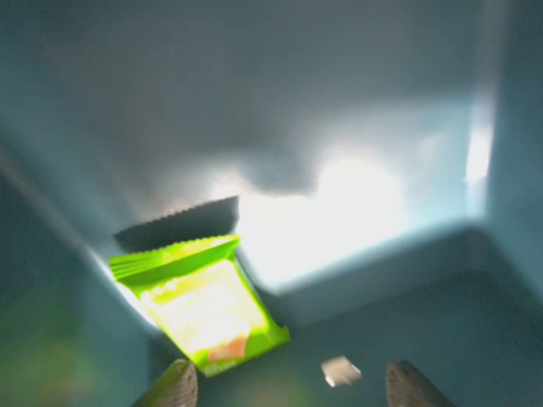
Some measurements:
Operator: Is the green packet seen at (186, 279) less than 100 millimetres away from the gripper tips or not? (Y/N)
Robot: Y.
